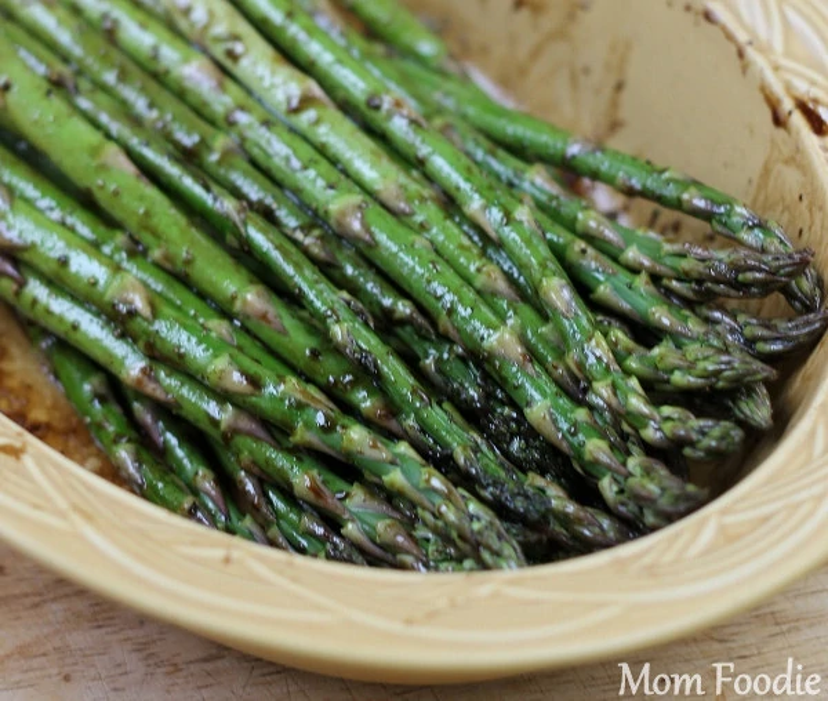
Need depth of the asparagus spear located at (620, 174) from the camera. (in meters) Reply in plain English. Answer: From the viewpoint of this photo, the asparagus spear located at (620, 174) is 0.34 meters away.
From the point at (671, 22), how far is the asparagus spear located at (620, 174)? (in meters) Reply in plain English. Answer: The point at (671, 22) and the asparagus spear located at (620, 174) are 0.05 meters apart.
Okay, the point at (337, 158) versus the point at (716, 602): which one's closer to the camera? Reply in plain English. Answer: In the depth comparison of the point at (337, 158) and the point at (716, 602), the closer one is the point at (716, 602).
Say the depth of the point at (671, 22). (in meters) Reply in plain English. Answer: From where the picture was taken, the point at (671, 22) is about 0.36 meters away.
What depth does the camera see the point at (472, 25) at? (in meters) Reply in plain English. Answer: The estimated depth of the point at (472, 25) from the camera is 0.42 meters.
